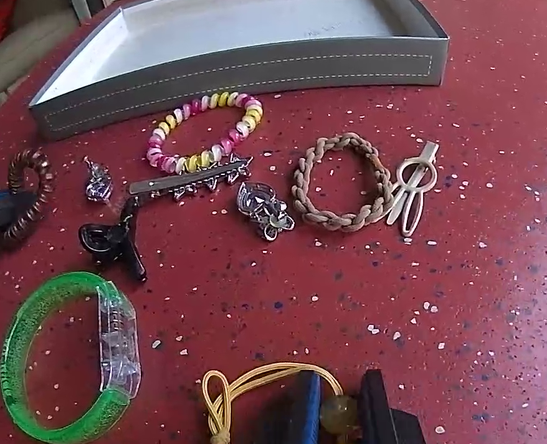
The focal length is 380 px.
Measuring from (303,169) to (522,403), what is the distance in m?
0.139

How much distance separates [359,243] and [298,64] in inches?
5.00

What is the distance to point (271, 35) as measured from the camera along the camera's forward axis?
0.978ft

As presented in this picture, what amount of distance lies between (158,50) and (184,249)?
23.9 centimetres

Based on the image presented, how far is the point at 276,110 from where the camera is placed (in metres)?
0.228

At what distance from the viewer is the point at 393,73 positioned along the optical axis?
0.225 metres

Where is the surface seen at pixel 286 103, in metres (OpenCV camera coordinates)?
(0.006, -0.075, 0.233)

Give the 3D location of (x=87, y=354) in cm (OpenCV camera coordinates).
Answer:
(-8.3, 5.3, 14.6)

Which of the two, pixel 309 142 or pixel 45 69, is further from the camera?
pixel 45 69

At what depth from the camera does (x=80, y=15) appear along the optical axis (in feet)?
3.370

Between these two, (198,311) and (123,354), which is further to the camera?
(198,311)

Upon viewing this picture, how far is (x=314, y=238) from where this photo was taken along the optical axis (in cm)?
16.3

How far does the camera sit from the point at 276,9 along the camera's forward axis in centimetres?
34.6

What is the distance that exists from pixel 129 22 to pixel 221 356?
401 millimetres

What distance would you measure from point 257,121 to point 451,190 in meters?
0.112

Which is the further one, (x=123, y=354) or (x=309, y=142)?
(x=309, y=142)

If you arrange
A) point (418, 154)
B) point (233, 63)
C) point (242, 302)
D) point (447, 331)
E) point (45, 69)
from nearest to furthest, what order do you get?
point (447, 331)
point (242, 302)
point (418, 154)
point (233, 63)
point (45, 69)

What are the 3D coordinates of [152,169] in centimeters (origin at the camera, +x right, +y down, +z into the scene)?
(-6.9, -3.1, 21.2)

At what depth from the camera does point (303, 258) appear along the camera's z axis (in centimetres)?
15.8

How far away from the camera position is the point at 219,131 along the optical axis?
223 millimetres

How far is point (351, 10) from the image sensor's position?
325mm

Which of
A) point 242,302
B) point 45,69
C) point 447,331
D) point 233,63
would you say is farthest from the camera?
point 45,69

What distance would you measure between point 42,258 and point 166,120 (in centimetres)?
11.6
